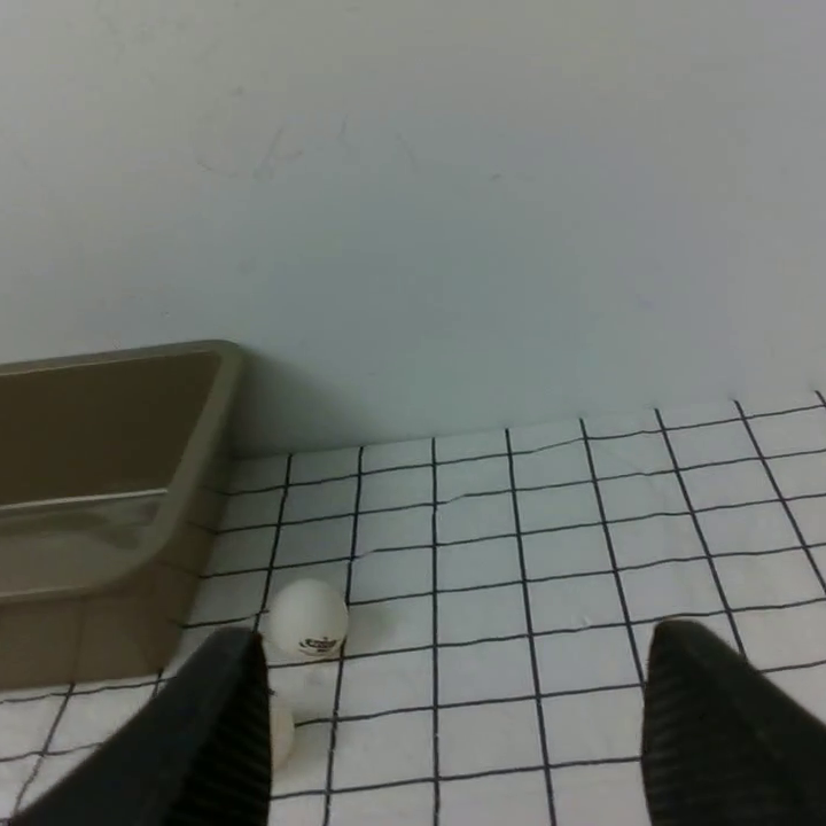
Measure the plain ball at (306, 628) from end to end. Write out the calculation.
True span ≈ 3.8 cm
Edge pixels: (303, 656), (314, 580)
Span in pixels = √((314 - 303)² + (656 - 580)²) = 77 px
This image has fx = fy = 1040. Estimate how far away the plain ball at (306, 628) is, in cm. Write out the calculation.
Depth = focal length × true span / span in pixels = 1040 × 3.8 / 77 = 51.3 cm
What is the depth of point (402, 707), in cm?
49.7
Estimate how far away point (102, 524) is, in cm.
68.0
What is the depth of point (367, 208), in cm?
60.9
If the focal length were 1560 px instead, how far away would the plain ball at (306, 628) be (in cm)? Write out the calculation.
Depth = focal length × true span / span in pixels = 1560 × 3.8 / 77 = 77.0 cm
